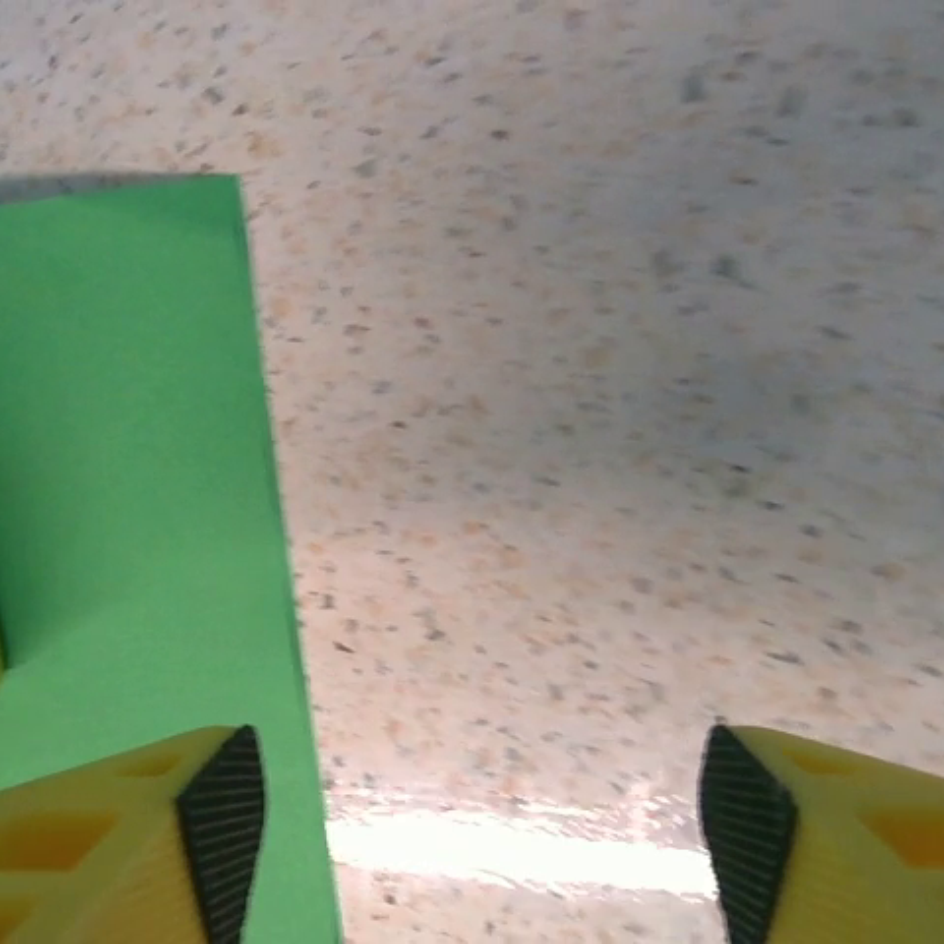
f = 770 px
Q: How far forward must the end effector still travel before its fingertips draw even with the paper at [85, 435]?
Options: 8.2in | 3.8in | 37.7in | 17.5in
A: 3.8in
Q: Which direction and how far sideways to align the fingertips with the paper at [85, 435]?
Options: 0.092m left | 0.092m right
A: 0.092m left
